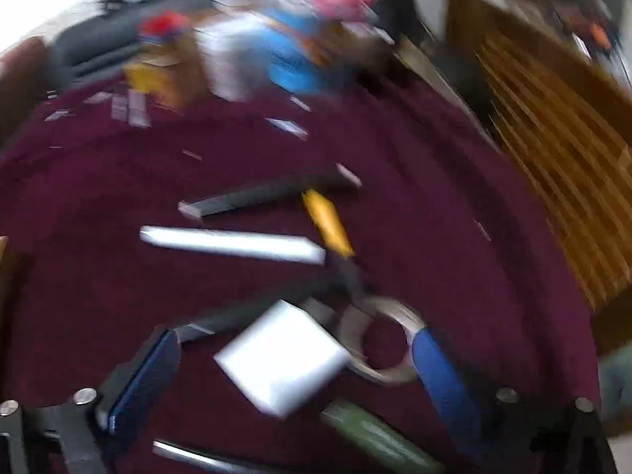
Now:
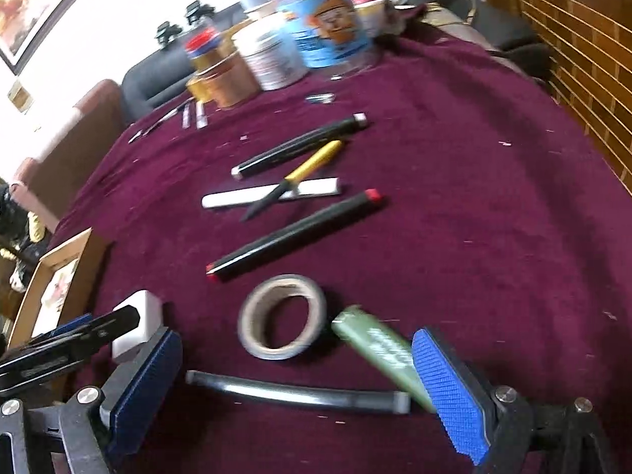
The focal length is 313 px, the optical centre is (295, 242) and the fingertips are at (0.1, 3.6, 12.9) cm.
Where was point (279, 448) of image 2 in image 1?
out of view
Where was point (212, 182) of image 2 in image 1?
[156, 209]
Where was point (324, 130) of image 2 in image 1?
[302, 179]
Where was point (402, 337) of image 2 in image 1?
[395, 431]
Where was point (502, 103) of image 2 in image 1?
[489, 190]
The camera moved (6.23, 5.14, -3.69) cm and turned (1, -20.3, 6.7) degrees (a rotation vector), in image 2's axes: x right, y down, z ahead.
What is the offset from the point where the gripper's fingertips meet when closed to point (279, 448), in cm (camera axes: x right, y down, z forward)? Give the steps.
Same point in image 1: out of view, so can't triangulate
Estimated depth ≈ 15.3 cm
Right of the camera ≈ -0.9 cm
Down from the camera ≈ 12.0 cm
From the fingertips = (right, down, depth) − fingertips = (-0.9, 12.0, 15.3) − (0.1, 3.6, 12.9) = (-1.0, 8.4, 2.4) cm
Between the fingers? no
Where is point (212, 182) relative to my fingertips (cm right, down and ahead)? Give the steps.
Same point in image 1: (156, 209)
Lens distortion: too large to triangulate
Estimated depth ≈ 35.0 cm
Right of the camera ≈ -9.6 cm
Down from the camera ≈ -7.0 cm
From the fingertips = (right, down, depth) − fingertips = (-9.6, -7.0, 35.0) − (0.1, 3.6, 12.9) = (-9.7, -10.6, 22.1) cm
Between the fingers? no
